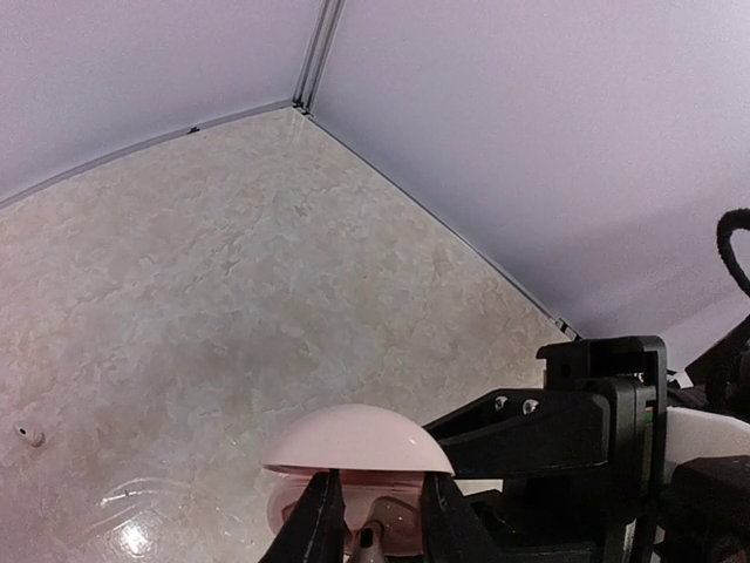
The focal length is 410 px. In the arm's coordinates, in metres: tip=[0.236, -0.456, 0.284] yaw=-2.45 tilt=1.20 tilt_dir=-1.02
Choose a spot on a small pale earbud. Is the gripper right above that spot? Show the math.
Small pale earbud: pixel (370, 542)
Where the gripper would land: (381, 487)
Gap right in the picture ≈ 0.000 m
Gap up in the picture ≈ -0.014 m
Picture right, in the arm's axes = (cos(yaw), sin(yaw)) = (cos(-2.45), sin(-2.45)) = (-0.770, -0.638)
Picture up, in the arm's axes = (-sin(yaw), cos(yaw)) = (0.638, -0.770)
Move = gap right · picture right + gap up · picture up = 0.000 · (-0.770, -0.638) + (-0.014) · (0.638, -0.770) = (-0.009, 0.011) m
Goal = tip + move = (0.236, -0.456) + (-0.009, 0.011) = (0.227, -0.445) m
Length of the move = √((-0.009)² + 0.011²) = 0.014 m
Lined up (within 0.02 m)? 0.014 < 0.02, so yes
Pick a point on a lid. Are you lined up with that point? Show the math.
Lid: pixel (358, 436)
Where the gripper would land: (381, 487)
Gap right in the picture ≈ -0.009 m
Gap up in the picture ≈ 0.009 m
Picture right, in the arm's axes = (cos(yaw), sin(yaw)) = (cos(-2.45), sin(-2.45)) = (-0.770, -0.638)
Picture up, in the arm's axes = (-sin(yaw), cos(yaw)) = (0.638, -0.770)
Move = gap right · picture right + gap up · picture up = -0.009 · (-0.770, -0.638) + 0.009 · (0.638, -0.770) = (0.013, -0.001) m
Goal = tip + move = (0.236, -0.456) + (0.013, -0.001) = (0.249, -0.457) m
Length of the move = √(0.013² + (-0.001)²) = 0.013 m
Lined up (within 0.02 m)? 0.013 < 0.02, so yes
